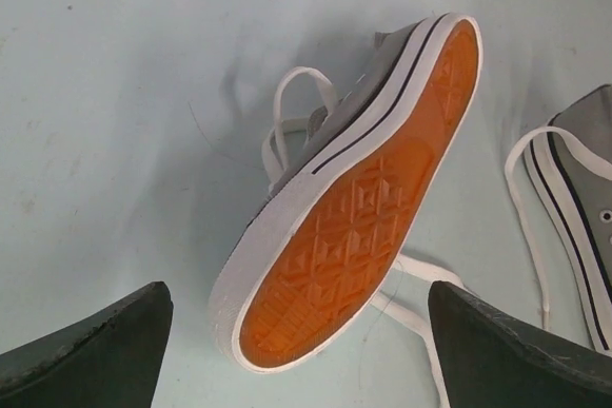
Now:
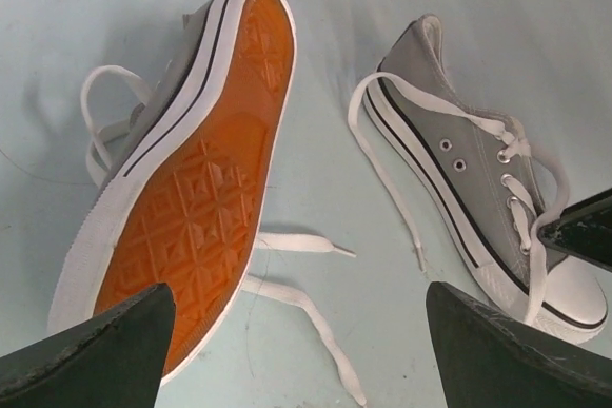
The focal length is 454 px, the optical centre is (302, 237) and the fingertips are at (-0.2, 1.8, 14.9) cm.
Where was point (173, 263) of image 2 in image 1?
[328, 262]
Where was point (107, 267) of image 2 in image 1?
[281, 252]
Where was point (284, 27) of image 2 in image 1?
[472, 65]
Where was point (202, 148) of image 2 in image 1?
[380, 163]
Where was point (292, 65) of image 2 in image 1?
[468, 102]
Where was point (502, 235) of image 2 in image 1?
out of view
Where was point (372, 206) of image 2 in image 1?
[509, 257]
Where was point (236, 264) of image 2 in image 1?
[374, 278]
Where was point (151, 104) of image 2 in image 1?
[339, 111]
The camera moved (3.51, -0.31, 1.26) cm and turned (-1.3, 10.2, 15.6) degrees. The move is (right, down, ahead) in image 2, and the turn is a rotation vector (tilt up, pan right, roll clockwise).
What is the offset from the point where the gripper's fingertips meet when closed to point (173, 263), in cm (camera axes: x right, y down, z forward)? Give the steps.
In image 1: (328, 262)
Lens distortion: small
With the camera's turn undone = (328, 262) rotated by (1.3, -10.2, -15.6) degrees = (252, 255)
Shift in x = 252 − 173 = 79 px
Pixels from centre = 252 − 302 = -50 px
Depth = (focal length × move right − pixels from centre × move ahead) / shift = (454 × 3.51 − (-50) × 1.26) / 79 = (1593.54 − (-63)) / 79 = 1656.54 / 79 = 21.0 cm
Right of the camera = (x − centre x) × depth / focal length = (173 − 302) × 21.0 / 454 = -6.0 cm
Down from the camera = (y − centre y) × depth / focal length = (263 − 237) × 21.0 / 454 = 1.2 cm
From the fingertips = (right, down, depth) − fingertips = (-6.0, 1.2, 21.0) − (-0.2, 1.8, 14.9) = (-5.8, -0.6, 6.1) cm
If I closed now, would that point be between the fingertips? no
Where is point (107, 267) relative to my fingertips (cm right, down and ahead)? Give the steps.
In image 1: (281, 252)
Lens distortion: small
With the camera's turn undone = (281, 252) rotated by (1.3, -10.2, -15.6) degrees = (203, 258)
Shift in x = 203 − 107 = 96 px
Pixels from centre = 203 − 302 = -99 px
Depth = (focal length × move right − pixels from centre × move ahead) / shift = (454 × 3.51 − (-99) × 1.26) / 96 = (1593.54 − (-124.74)) / 96 = 1718.28 / 96 = 17.9 cm
Right of the camera = (x − centre x) × depth / focal length = (107 − 302) × 17.9 / 454 = -7.7 cm
Down from the camera = (y − centre y) × depth / focal length = (267 − 237) × 17.9 / 454 = 1.2 cm
From the fingertips = (right, down, depth) − fingertips = (-7.7, 1.2, 17.9) − (-0.2, 1.8, 14.9) = (-7.5, -0.6, 3.0) cm
If I closed now, would that point be between the fingertips? no
